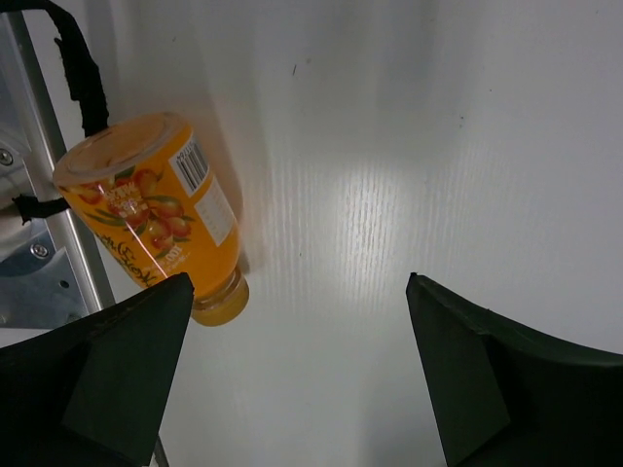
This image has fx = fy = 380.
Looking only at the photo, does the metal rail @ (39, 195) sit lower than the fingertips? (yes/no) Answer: No
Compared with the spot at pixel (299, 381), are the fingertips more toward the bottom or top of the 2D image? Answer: Top
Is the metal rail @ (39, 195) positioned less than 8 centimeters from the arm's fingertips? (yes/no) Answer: No
